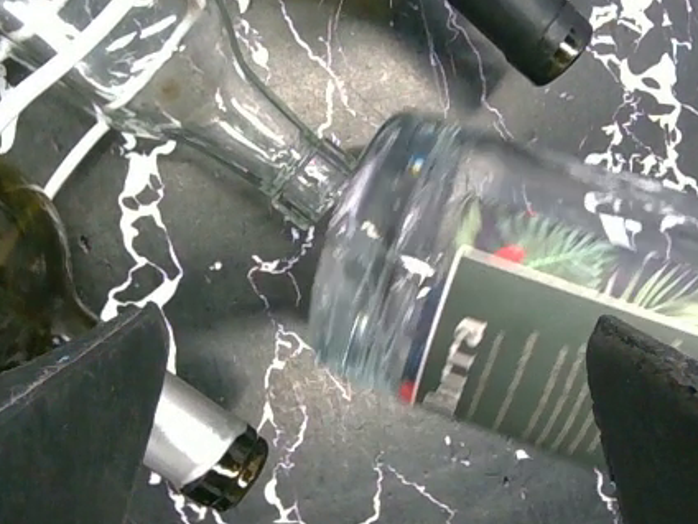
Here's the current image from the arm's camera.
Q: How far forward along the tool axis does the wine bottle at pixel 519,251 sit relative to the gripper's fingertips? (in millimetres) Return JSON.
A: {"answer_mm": 34}
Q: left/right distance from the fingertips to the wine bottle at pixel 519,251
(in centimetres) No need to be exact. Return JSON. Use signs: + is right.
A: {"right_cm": 4}
